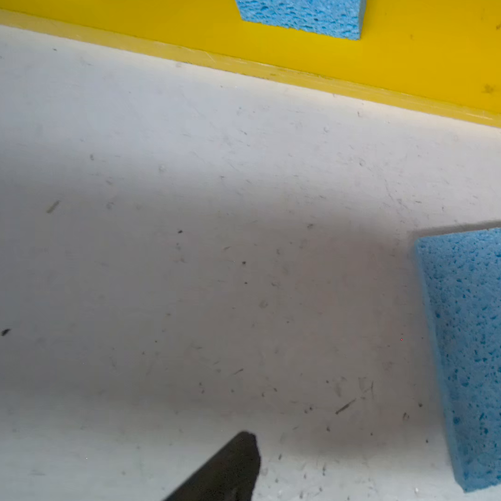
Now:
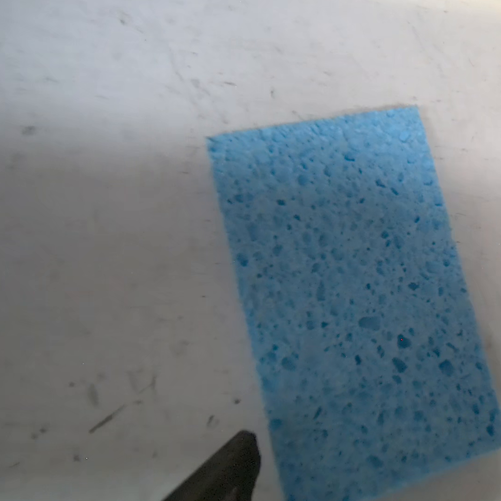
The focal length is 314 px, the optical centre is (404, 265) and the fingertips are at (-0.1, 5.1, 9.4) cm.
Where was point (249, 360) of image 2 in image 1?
[432, 378]
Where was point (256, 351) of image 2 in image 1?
[445, 371]
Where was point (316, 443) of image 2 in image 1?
[480, 436]
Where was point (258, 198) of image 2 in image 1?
[446, 277]
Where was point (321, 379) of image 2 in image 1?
[483, 395]
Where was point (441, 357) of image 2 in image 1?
out of view
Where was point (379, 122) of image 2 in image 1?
out of view
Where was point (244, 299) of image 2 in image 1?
[438, 339]
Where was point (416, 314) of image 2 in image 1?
out of view
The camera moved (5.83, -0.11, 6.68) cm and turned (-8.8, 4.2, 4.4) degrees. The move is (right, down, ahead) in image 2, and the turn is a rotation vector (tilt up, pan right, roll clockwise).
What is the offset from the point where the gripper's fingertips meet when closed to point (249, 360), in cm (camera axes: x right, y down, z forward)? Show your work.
Same point in image 1: (432, 378)
Lens distortion: small
Corrected for the turn = (432, 378) rotated by (8.8, -4.2, -4.4) degrees = (415, 324)
Parallax in x = 415 - 249 = 166 px
Pixels from centre = 415 - 404 = 11 px
Depth = (focal length × move right - pixels from centre × move ahead) / parallax = (314 × 5.83 - 11 × 6.68) / 166 = (1830.62 - 73.48) / 166 = 1757.14 / 166 = 10.6 cm
Right of the camera ≈ -5.2 cm
Down from the camera ≈ 3.0 cm
Offset = (right, down, depth) - fingertips = (-5.2, 3.0, 10.6) - (-0.1, 5.1, 9.4) = (-5.1, -2.1, 1.2) cm
Would closing now pinch that exact spot? no
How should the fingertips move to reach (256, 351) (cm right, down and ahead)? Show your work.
Same point in image 1: (445, 371)
Lens distortion: small
Corrected for the turn = (445, 371) rotated by (8.8, -4.2, -4.4) degrees = (426, 317)
Parallax in x = 426 - 256 = 170 px
Pixels from centre = 426 - 404 = 22 px
Depth = (focal length × move right - pixels from centre × move ahead) / parallax = (314 × 5.83 - 22 × 6.68) / 170 = (1830.62 - 146.96) / 170 = 1683.66 / 170 = 9.9 cm
Right of the camera ≈ -4.7 cm
Down from the camera ≈ 2.5 cm
Offset = (right, down, depth) - fingertips = (-4.7, 2.5, 9.9) - (-0.1, 5.1, 9.4) = (-4.6, -2.6, 0.5) cm
Would closing now pinch that exact spot? no
